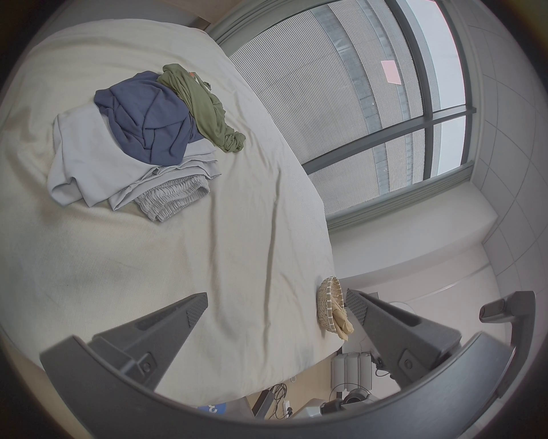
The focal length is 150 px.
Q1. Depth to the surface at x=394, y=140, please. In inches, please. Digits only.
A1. 48.5

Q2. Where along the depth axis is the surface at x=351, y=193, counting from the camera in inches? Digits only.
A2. 71.8

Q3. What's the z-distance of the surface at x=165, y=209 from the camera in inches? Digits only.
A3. 7.5

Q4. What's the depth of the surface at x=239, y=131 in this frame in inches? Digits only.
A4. 18.9

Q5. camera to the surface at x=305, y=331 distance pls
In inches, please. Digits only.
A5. 17.1

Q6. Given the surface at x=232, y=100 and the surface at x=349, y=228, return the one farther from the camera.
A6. surface at x=349, y=228

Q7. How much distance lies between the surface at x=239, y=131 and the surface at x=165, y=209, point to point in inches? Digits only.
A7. 16.7

